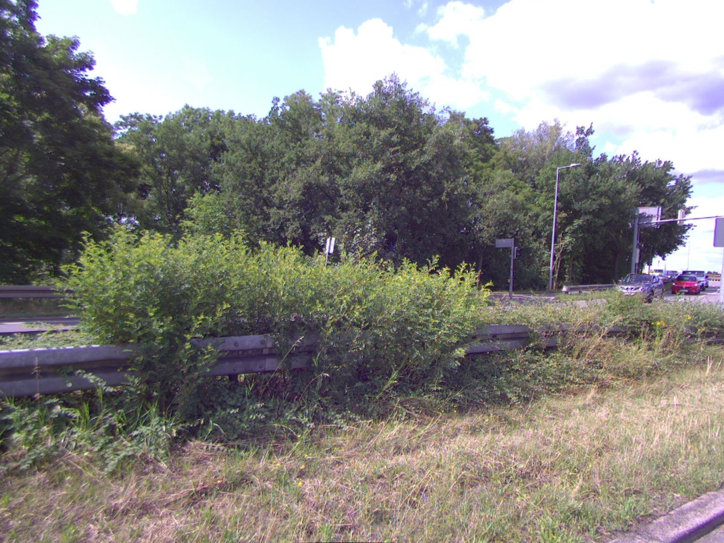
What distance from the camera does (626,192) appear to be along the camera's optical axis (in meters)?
33.6

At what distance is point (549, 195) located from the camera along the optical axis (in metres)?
37.2

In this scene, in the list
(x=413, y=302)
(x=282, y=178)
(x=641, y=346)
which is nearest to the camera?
(x=413, y=302)

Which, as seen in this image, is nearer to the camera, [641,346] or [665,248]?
[641,346]

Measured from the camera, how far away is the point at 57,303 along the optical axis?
3.09m

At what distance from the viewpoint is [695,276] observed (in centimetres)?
4379

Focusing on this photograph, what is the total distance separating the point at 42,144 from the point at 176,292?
12.8 meters

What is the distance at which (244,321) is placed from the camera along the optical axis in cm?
376

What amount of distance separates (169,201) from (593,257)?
4197 cm

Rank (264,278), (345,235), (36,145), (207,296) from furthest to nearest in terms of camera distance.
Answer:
1. (345,235)
2. (36,145)
3. (264,278)
4. (207,296)

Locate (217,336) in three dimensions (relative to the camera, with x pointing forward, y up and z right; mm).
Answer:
(3986, -563, -1309)

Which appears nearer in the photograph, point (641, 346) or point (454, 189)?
point (641, 346)

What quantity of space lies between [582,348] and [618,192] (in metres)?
33.8

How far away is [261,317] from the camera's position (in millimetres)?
3767

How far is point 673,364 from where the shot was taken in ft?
21.0

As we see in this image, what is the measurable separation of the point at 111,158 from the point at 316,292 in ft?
42.8

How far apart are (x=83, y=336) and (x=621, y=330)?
6.64 meters

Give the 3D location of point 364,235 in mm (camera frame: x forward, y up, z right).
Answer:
(20058, 1532, 65)

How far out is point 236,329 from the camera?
382 cm

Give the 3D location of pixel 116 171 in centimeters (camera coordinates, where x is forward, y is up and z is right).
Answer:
(1523, 335, -851)

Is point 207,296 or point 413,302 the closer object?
point 207,296

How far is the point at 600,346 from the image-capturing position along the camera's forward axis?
5.96 meters

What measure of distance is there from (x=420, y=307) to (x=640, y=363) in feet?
10.5
